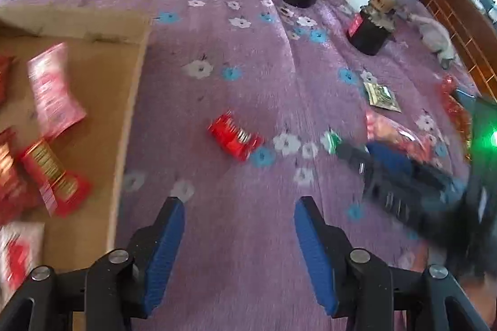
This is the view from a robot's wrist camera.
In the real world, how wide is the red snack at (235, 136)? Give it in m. roughly 0.023 metres
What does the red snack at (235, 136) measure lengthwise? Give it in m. roughly 0.042 metres
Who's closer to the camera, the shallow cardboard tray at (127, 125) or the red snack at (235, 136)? the shallow cardboard tray
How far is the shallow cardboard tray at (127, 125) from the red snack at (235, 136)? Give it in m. roughly 0.087 metres
